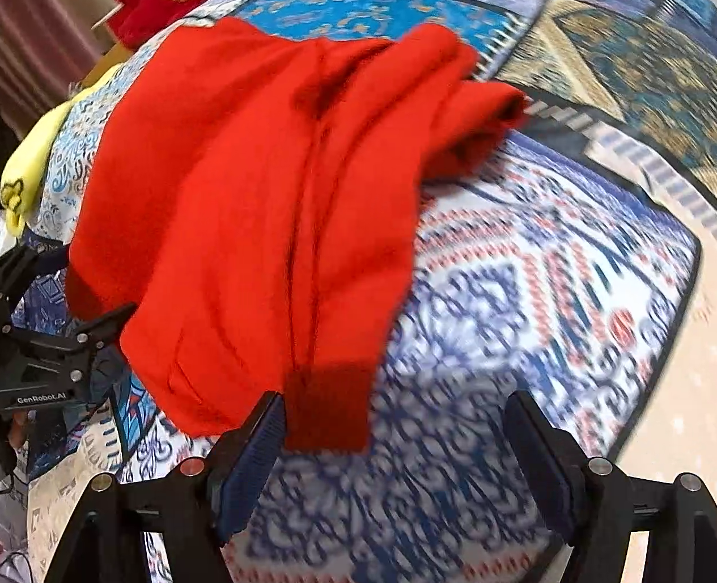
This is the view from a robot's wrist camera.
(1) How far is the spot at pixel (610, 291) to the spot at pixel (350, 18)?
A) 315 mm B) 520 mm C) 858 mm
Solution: A
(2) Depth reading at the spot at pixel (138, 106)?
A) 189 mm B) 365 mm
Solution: A
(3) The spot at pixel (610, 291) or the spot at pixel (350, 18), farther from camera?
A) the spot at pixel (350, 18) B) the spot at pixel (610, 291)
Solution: A
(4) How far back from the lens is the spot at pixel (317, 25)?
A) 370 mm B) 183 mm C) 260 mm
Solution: C
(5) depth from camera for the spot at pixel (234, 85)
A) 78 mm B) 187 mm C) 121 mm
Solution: B
